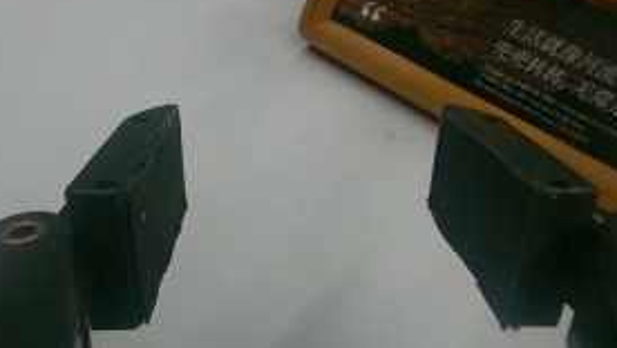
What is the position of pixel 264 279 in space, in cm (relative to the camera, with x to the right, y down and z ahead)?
(-1.4, 3.4, 15.7)

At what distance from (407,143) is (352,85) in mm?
41

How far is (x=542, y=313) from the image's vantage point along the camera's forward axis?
0.085m

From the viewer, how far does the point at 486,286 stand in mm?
91

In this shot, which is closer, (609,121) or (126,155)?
(126,155)

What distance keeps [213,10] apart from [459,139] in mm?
192

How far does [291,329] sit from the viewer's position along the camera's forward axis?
0.148 meters

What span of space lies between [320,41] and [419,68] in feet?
0.155

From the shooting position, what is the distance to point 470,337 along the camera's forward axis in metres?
0.155

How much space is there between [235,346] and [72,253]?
8.4 centimetres

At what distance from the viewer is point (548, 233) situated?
0.257ft

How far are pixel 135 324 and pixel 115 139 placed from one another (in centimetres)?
3.4

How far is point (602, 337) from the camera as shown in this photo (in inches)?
2.67

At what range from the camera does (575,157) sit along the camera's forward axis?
0.631ft

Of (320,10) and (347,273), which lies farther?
(320,10)

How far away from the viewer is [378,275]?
0.165m

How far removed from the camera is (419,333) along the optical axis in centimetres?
15.4

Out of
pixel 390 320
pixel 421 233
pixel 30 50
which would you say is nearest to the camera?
pixel 390 320

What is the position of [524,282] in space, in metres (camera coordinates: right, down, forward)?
(0.035, 0.018, 0.082)

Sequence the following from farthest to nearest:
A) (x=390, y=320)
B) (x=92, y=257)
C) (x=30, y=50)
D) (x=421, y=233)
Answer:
(x=30, y=50)
(x=421, y=233)
(x=390, y=320)
(x=92, y=257)

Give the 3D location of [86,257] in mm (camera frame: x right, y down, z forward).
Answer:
(-36, 13, 76)

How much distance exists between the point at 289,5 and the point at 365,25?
63 mm

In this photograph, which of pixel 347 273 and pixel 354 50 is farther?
pixel 354 50
